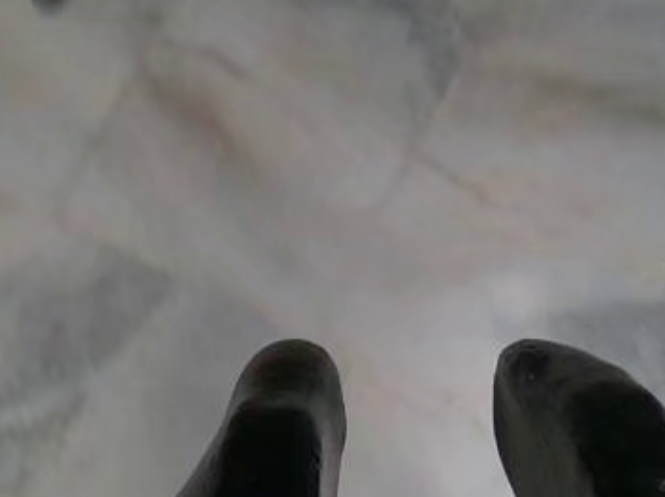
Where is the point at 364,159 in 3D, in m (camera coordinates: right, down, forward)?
(0.029, -0.078, 0.697)

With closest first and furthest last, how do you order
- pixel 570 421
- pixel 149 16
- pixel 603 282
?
1. pixel 570 421
2. pixel 603 282
3. pixel 149 16

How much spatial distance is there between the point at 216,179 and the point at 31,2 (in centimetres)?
30.8

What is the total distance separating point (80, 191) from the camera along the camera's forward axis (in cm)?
72.9

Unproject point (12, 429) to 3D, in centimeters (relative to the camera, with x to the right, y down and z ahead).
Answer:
(-28.7, 16.3, 67.5)

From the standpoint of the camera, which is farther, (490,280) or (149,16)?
(149,16)

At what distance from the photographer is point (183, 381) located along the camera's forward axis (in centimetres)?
66.9

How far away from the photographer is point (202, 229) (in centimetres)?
70.1

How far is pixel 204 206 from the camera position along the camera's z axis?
70.6cm

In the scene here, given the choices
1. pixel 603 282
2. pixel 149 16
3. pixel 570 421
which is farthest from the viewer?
pixel 149 16

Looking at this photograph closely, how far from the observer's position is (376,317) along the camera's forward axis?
2.177 ft

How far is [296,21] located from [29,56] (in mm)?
283

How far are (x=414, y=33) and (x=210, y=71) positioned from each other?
0.633 ft

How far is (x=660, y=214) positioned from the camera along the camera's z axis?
65.8 cm

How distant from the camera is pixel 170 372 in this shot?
0.673 m

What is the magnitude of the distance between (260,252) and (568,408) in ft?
2.041

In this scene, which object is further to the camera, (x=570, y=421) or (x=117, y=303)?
(x=117, y=303)

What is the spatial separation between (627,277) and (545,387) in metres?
0.611

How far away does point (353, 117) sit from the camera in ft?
2.322

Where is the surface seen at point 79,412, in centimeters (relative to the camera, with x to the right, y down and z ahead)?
(-22.6, 14.6, 67.2)

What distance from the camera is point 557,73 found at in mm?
693

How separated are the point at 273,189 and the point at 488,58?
0.226 meters
